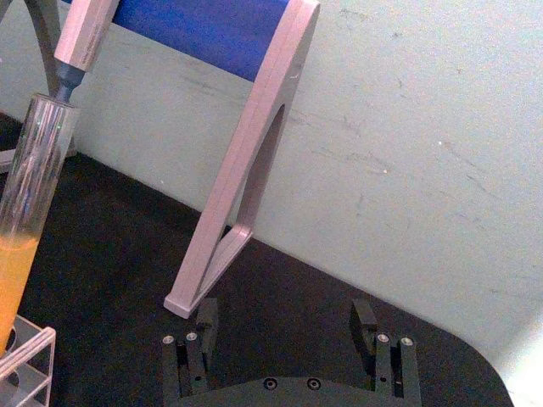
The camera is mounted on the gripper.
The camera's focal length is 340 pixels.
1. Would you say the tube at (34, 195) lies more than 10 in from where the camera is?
no
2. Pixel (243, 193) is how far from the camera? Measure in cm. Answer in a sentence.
The camera is separated from pixel (243, 193) by 39.1 cm.
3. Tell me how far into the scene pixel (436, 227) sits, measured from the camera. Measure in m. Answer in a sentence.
Pixel (436, 227) sits 0.386 m from the camera.
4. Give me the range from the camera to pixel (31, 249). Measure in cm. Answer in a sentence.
Along the camera's viewing axis, pixel (31, 249) is 15.9 cm out.
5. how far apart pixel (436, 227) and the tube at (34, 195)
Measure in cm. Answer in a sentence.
In the real scene, pixel (436, 227) and the tube at (34, 195) are separated by 38.3 cm, point to point.
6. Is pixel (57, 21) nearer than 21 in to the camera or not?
yes
